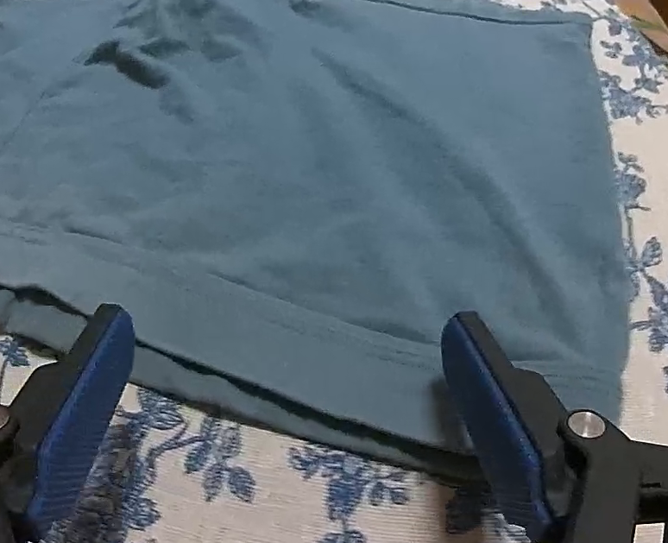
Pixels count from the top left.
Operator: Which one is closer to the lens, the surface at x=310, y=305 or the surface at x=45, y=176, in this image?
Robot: the surface at x=310, y=305
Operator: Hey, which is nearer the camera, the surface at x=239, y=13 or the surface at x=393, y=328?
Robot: the surface at x=393, y=328
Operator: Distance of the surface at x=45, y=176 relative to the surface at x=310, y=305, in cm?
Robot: 12.8 cm
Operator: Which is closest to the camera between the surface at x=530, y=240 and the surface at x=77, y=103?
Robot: the surface at x=530, y=240
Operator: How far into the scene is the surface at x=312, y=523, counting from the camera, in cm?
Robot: 12.0 cm
